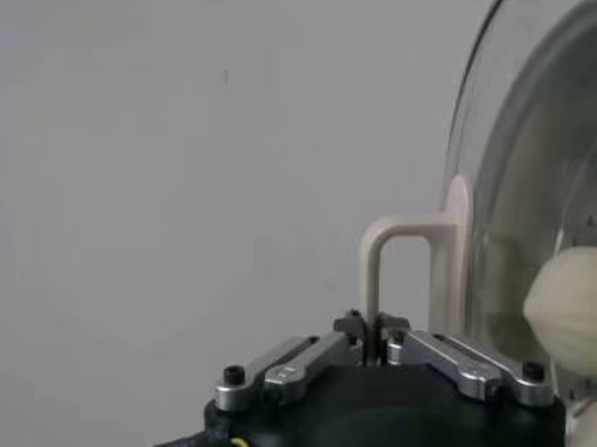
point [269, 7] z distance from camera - 20 in
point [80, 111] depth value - 21 in
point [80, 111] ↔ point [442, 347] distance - 20 in
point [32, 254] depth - 22 in
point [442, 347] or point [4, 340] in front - Point [442, 347]
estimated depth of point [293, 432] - 5 in
